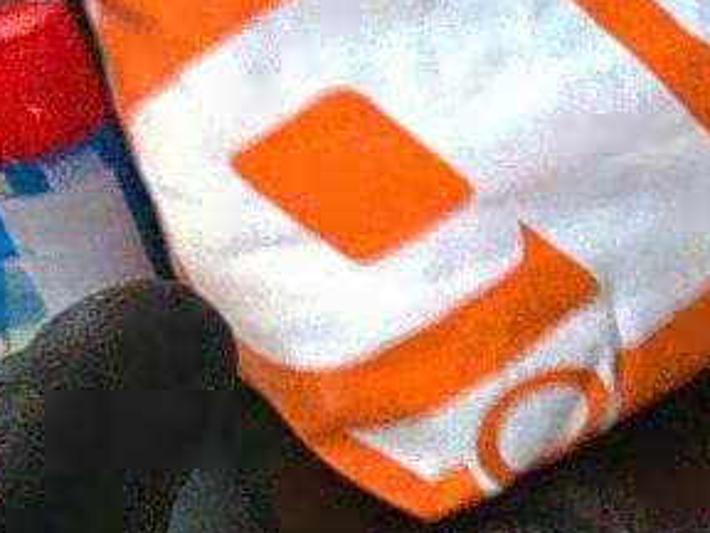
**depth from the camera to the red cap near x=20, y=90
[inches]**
15.8 inches

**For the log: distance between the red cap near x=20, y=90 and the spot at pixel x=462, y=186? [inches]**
7.4 inches

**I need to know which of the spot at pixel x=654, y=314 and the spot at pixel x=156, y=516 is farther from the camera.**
the spot at pixel x=654, y=314

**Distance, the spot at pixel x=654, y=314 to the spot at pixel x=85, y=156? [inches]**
9.2 inches

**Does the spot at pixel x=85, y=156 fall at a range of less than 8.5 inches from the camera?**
nope

